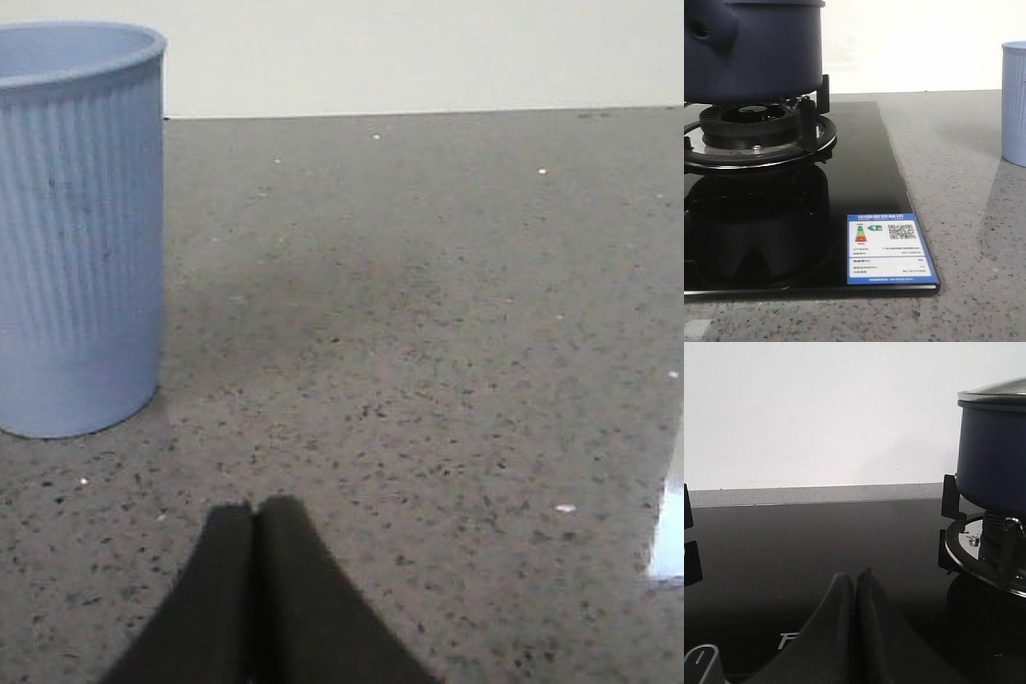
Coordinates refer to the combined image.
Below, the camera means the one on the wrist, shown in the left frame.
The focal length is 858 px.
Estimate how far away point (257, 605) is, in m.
0.090
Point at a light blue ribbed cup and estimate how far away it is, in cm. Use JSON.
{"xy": [28, 227], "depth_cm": 21.5}
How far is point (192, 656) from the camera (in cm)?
7.7
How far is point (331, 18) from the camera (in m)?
0.526
